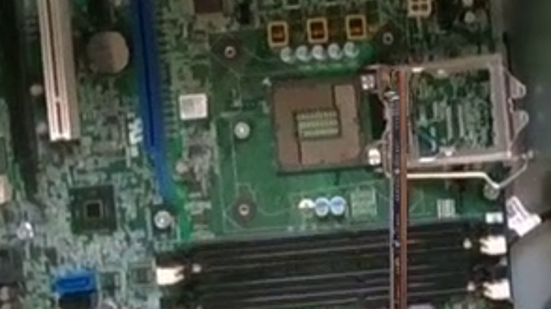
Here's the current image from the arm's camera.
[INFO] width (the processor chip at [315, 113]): 0.041 meters
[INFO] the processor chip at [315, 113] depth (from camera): 0.351 meters
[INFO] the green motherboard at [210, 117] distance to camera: 0.352 meters
